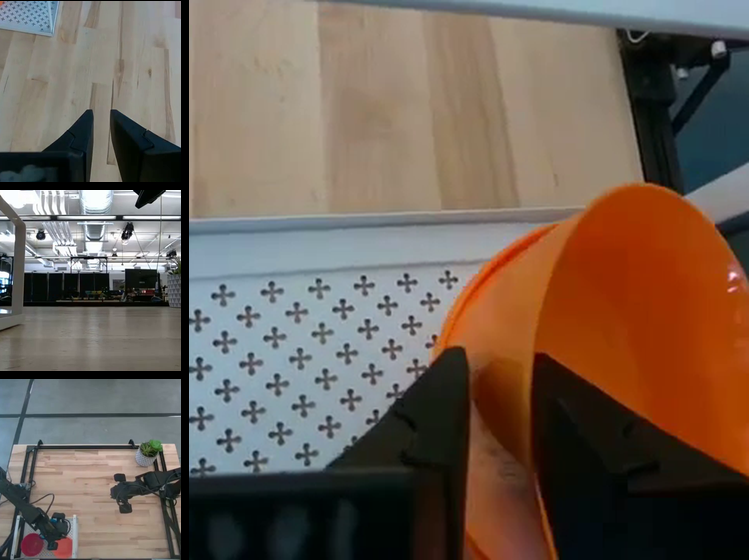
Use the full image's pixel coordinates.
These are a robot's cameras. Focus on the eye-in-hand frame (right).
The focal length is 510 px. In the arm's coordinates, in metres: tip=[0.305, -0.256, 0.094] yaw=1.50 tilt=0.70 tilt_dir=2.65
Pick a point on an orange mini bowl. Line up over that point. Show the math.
Orange mini bowl: at (658, 358)
Where the gripper would land: (415, 395)
Gap right in the picture ≈ 0.066 m
Gap up in the picture ≈ 0.010 m
Picture right, in the arm's axes = (cos(yaw), sin(yaw)) = (cos(1.50), sin(1.50)) = (0.071, 0.997)
Picture up, in the arm's axes = (-sin(yaw), cos(yaw)) = (-0.997, 0.071)
Move = gap right * picture right + gap up * picture up = 0.066 * (0.071, 0.997) + 0.010 * (-0.997, 0.071) = (-0.005, 0.067) m
Goal = tip + move = (0.305, -0.256) + (-0.005, 0.067) = (0.300, -0.189) m
Distance to move = sqrt((-0.005)^2 + 0.067^2) = 0.067 m
Already lined up (within 0.02 m)? 0.067 >= 0.02, so no
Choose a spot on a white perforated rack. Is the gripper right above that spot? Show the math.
White perforated rack: at (236, 337)
Where the gripper would land: (415, 395)
Gap right in the picture ≈ -0.061 m
Gap up in the picture ≈ 0.019 m
Picture right, in the arm's axes = (cos(yaw), sin(yaw)) = (cos(1.50), sin(1.50)) = (0.071, 0.997)
Picture up, in the arm's axes = (-sin(yaw), cos(yaw)) = (-0.997, 0.071)
Move = gap right * picture right + gap up * picture up = -0.061 * (0.071, 0.997) + 0.019 * (-0.997, 0.071) = (-0.023, -0.059) m
Goal = tip + move = (0.305, -0.256) + (-0.023, -0.059) = (0.282, -0.315) m
Distance to move = sqrt((-0.023)^2 + (-0.059)^2) = 0.063 m
Lined up (within 0.02 m)? 0.063 >= 0.02, so no
